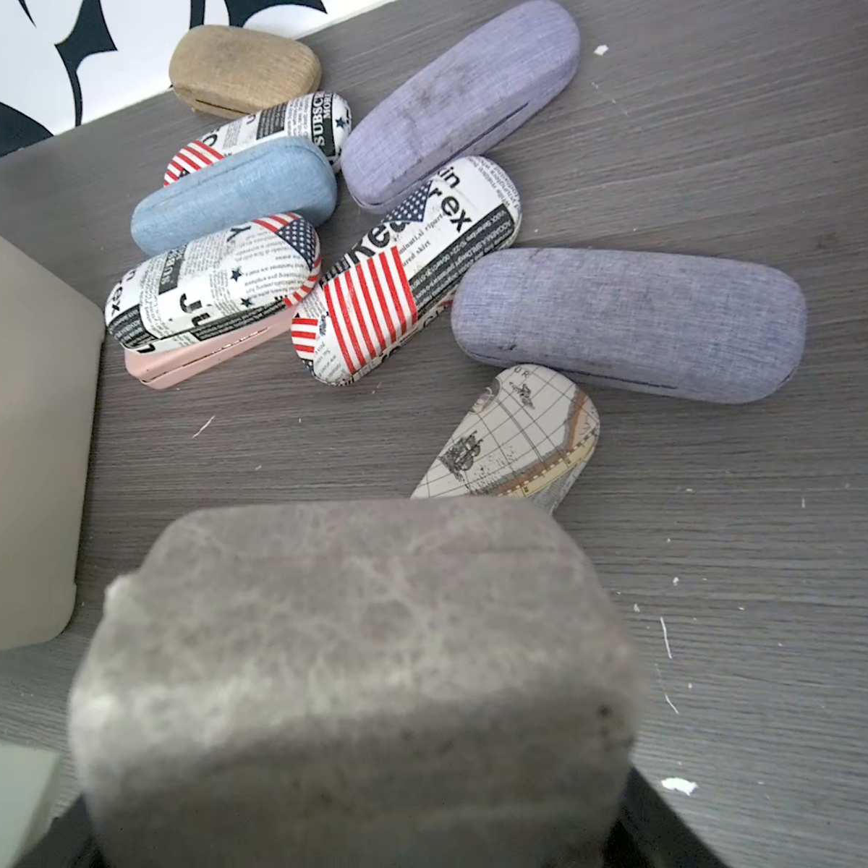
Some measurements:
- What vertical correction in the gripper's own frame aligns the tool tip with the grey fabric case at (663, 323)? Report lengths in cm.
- up 3.3 cm
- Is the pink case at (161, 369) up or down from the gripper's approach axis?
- down
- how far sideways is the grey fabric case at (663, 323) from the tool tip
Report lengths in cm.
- right 13.2 cm
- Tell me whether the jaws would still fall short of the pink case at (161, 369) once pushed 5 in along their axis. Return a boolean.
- true
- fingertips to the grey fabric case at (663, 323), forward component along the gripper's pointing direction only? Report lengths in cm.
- roughly 15.8 cm
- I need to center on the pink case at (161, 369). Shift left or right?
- left
